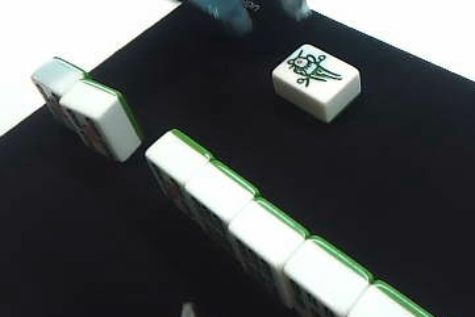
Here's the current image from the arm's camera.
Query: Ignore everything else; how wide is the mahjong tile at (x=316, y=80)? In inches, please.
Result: 1.9 in
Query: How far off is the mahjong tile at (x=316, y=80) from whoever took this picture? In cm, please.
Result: 34.8 cm
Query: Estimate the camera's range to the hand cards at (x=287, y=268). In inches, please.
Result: 9.8 in
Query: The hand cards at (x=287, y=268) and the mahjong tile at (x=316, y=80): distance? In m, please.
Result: 0.131 m
